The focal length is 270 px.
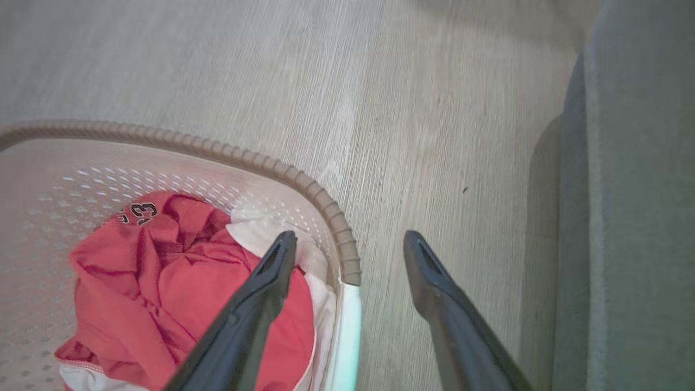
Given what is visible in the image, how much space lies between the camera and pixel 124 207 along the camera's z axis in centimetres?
26.0

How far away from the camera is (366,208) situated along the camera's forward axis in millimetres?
323

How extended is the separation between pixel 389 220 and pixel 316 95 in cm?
20.2

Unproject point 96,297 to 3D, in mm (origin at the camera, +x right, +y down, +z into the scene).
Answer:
(-207, 87, 215)

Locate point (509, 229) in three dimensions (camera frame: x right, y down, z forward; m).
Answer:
(0.183, 0.042, 0.301)

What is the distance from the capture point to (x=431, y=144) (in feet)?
1.120

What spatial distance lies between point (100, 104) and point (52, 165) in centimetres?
27.0

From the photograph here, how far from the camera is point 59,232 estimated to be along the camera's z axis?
0.238m

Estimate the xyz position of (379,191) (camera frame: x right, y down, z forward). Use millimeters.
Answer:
(40, -2, 328)

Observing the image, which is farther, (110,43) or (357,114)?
(110,43)

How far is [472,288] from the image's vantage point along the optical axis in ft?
0.943

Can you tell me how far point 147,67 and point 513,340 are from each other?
619 millimetres

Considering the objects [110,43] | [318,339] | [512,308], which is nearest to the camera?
[318,339]

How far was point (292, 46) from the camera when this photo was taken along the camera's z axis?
40.9 centimetres

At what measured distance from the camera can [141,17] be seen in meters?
0.458

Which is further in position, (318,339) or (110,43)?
(110,43)

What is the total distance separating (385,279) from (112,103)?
478 mm

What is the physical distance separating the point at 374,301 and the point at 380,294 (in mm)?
10

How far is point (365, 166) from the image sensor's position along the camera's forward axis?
1.112 feet

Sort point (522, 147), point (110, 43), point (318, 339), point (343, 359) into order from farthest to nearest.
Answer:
point (110, 43) > point (522, 147) > point (318, 339) > point (343, 359)

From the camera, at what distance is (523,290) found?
0.281 metres

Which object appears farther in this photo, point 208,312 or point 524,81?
point 524,81

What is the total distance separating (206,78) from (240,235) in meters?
0.284
